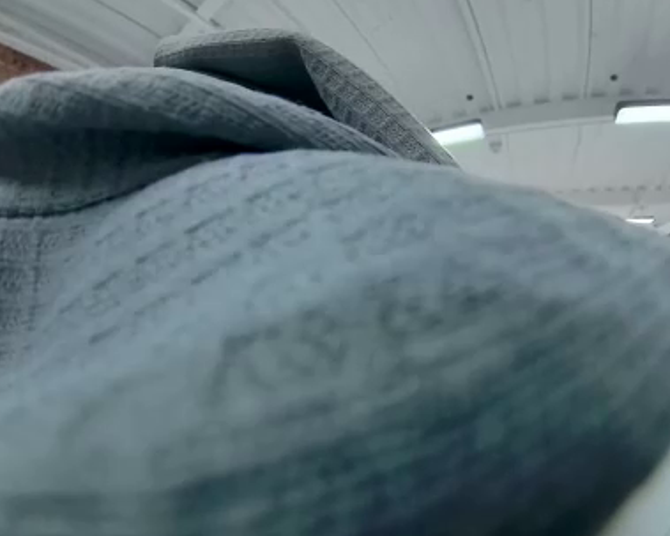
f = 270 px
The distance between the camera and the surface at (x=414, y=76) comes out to 169 centimeters.
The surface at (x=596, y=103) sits 125 centimeters from the camera.
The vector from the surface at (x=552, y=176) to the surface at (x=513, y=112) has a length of 150 centimeters.
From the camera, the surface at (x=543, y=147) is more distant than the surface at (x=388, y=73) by 37 centimeters.
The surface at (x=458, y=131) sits 173 centimeters from the camera.
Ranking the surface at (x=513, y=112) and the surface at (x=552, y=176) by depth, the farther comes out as the surface at (x=552, y=176).
